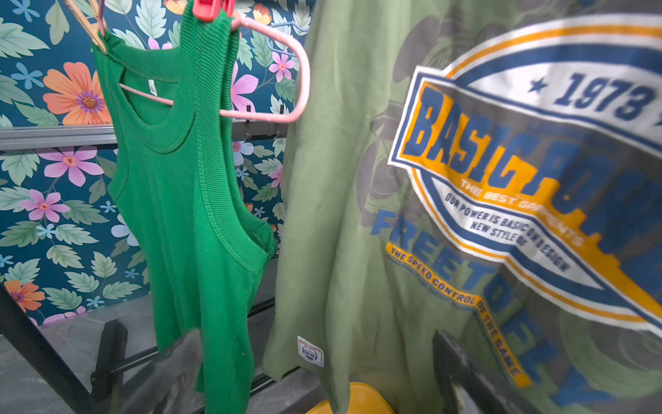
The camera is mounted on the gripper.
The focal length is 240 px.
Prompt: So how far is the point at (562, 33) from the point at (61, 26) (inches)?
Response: Around 24.8 in.

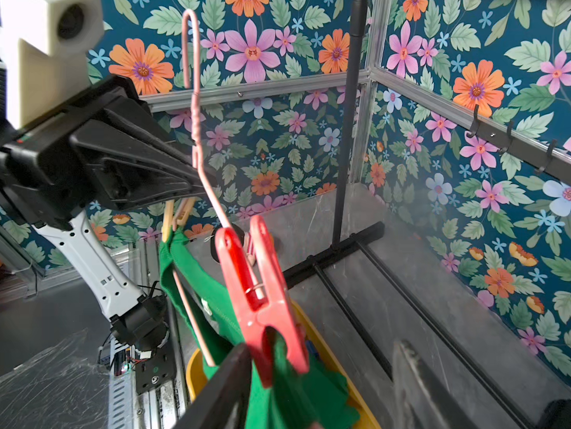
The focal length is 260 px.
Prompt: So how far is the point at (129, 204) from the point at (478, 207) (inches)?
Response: Around 28.8 in.

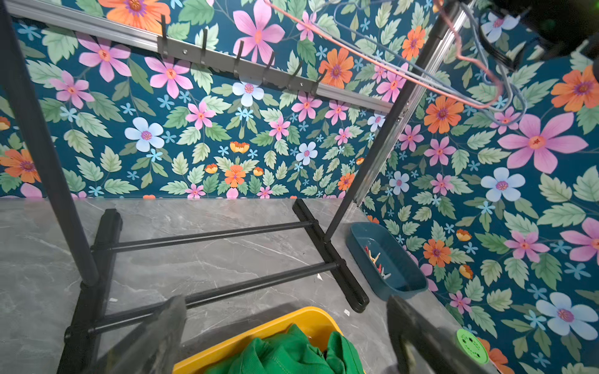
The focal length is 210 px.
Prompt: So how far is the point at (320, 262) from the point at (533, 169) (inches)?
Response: Around 22.9 in.

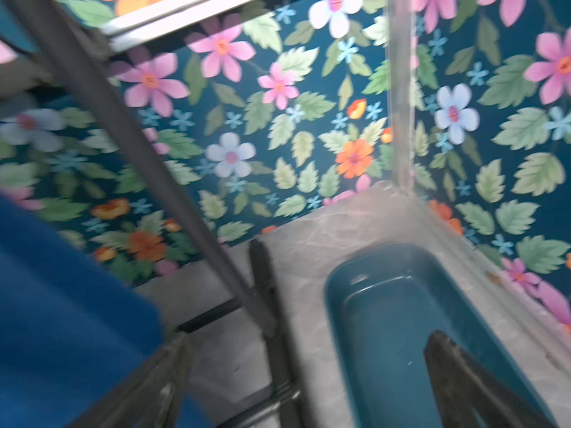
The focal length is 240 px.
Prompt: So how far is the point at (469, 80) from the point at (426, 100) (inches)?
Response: Around 3.4 in.

